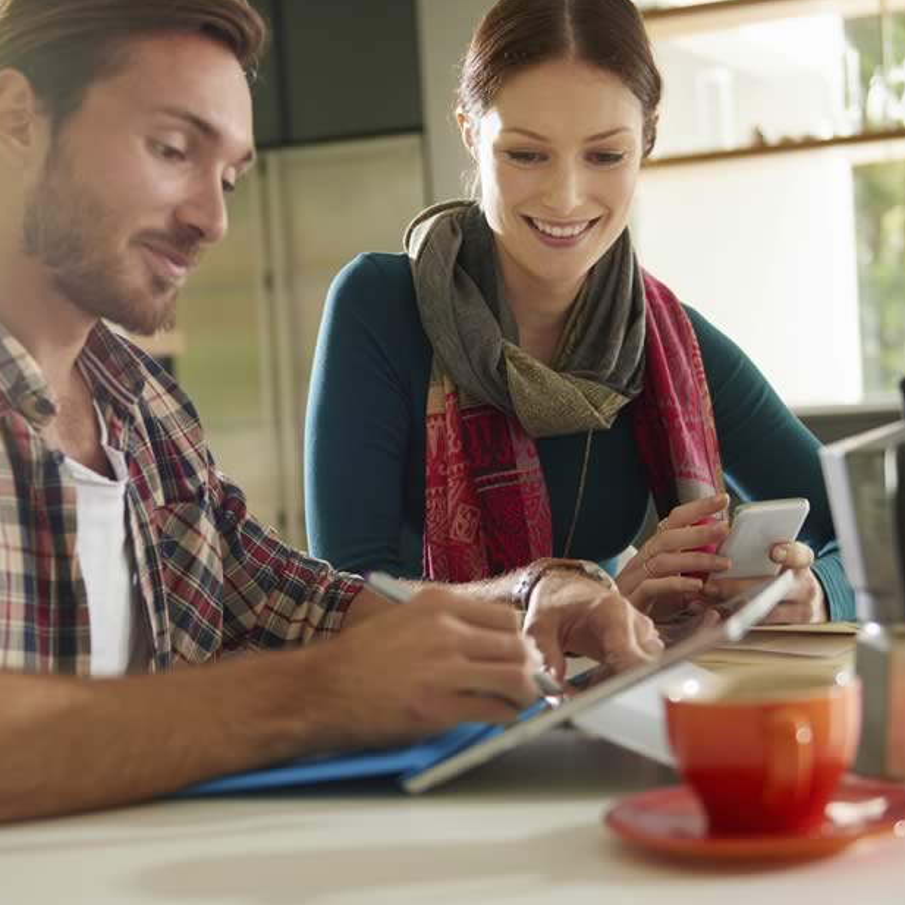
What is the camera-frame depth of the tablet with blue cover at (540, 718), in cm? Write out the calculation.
Edge pixels: (179, 794), (789, 576)
True span across the line of sight ≈ 36.6 cm
Span in the image = √((789 − 179)² + (794 − 576)²) = 648 px
Focal length ≈ 1770 px
Distance = focal length × true span ÷ span in the image = 1770 × 36.6 ÷ 648 = 100.0 cm
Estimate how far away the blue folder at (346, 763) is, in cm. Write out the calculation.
Edge pixels: (184, 798), (506, 728)
True span across the line of sight ≈ 18.8 cm
Span in the image = √((506 − 184)² + (798 − 728)²) = 330 px
Distance = focal length × true span ÷ span in the image = 1770 × 18.8 ÷ 330 = 100.8 cm
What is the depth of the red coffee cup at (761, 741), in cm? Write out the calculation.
Edge pixels: (665, 726), (859, 726)
True span across the line of sight ≈ 8.8 cm
Span in the image = 859 − 665 = 194 px
Distance = focal length × true span ÷ span in the image = 1770 × 8.8 ÷ 194 = 80.3 cm
